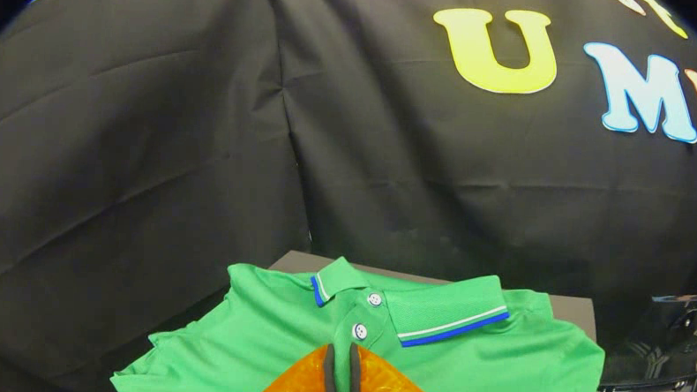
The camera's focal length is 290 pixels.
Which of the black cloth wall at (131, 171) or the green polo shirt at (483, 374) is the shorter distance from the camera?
green polo shirt

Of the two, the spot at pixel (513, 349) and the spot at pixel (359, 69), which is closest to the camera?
spot at pixel (513, 349)

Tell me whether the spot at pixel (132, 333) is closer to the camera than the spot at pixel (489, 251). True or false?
True

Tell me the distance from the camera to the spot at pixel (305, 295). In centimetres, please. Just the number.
25.9

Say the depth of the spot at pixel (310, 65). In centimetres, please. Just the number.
77.2

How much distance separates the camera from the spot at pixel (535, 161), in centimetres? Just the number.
66.3

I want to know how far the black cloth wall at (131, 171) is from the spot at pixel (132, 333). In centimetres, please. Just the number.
43.7

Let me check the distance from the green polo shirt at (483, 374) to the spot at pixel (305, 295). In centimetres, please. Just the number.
18.0

